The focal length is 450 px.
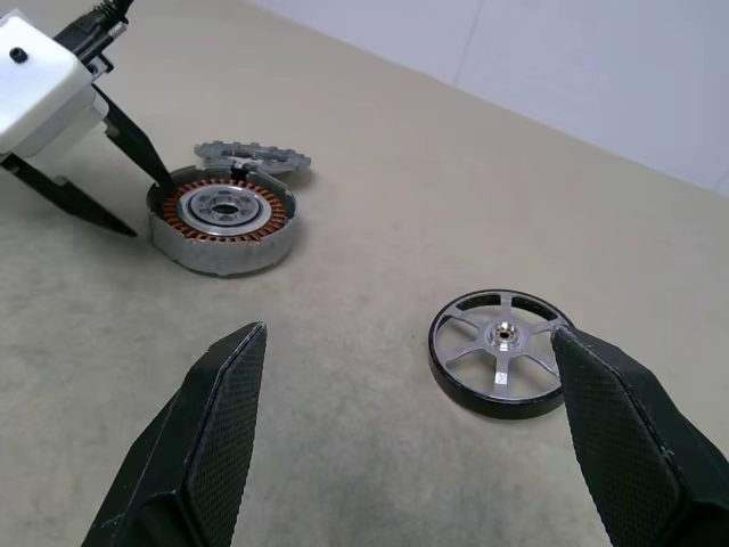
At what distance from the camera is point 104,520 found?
0.057m

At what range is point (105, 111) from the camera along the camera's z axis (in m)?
0.221

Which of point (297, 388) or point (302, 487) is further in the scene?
point (297, 388)

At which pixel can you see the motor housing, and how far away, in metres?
(222, 220), 0.285 metres

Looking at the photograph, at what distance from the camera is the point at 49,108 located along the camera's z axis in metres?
0.172

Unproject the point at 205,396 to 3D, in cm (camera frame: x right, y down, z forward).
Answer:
(-2.5, 2.0, 7.3)

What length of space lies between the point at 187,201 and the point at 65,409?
14.4 centimetres

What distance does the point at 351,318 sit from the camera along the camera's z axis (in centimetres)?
27.0

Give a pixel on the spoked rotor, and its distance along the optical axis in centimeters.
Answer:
[501,352], 23.7 centimeters

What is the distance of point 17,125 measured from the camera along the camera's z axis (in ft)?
0.548

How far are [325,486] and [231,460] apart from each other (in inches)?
4.95

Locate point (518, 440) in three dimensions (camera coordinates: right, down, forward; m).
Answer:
(0.080, 0.085, 0.226)

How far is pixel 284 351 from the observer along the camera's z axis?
9.53 inches

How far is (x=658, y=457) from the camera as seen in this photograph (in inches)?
2.52

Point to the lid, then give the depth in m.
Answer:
(252, 154), 0.362 m

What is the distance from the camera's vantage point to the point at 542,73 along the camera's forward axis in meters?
0.584

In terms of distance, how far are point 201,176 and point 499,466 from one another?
261 millimetres

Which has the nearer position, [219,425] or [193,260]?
[219,425]

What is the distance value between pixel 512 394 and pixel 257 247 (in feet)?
0.544
